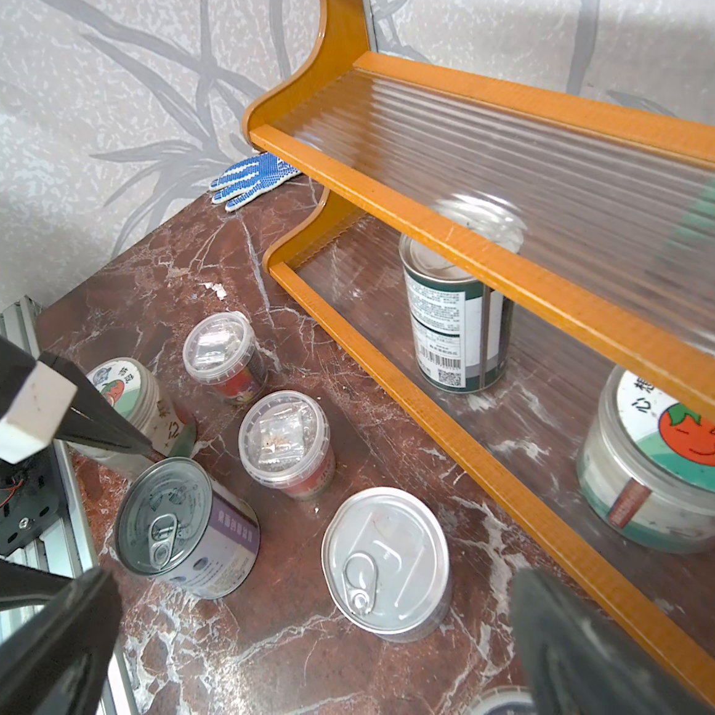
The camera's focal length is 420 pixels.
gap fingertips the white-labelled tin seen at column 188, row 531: 21 centimetres
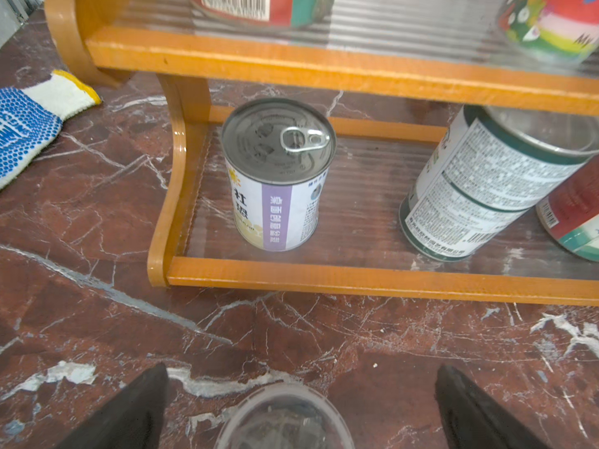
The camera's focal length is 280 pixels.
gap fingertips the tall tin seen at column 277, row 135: 14 centimetres
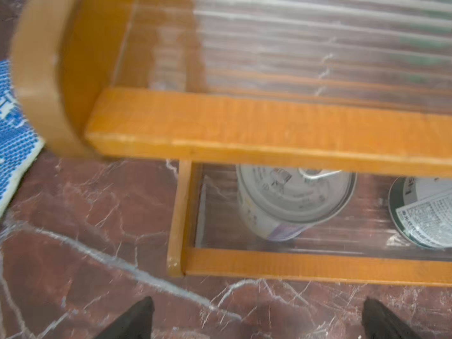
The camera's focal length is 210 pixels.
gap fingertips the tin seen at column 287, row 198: 6 centimetres
